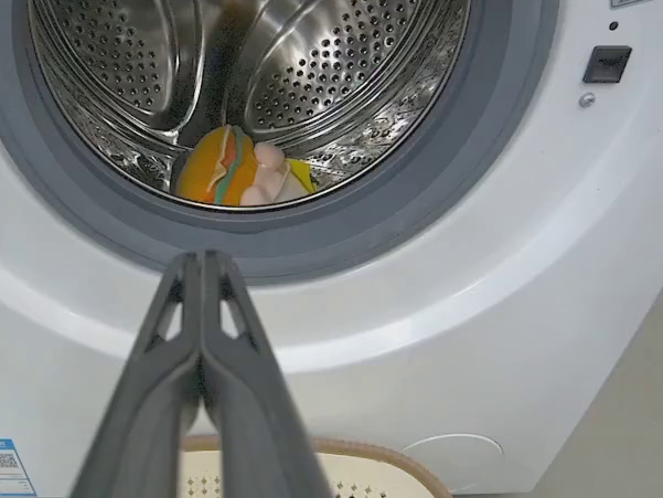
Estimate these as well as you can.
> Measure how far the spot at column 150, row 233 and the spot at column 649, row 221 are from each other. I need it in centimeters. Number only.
34.3
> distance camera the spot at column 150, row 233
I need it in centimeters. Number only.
38.2
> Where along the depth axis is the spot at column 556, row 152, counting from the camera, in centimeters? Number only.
38.3
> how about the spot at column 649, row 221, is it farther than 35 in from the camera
Nope
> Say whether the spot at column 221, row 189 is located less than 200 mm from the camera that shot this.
Nope
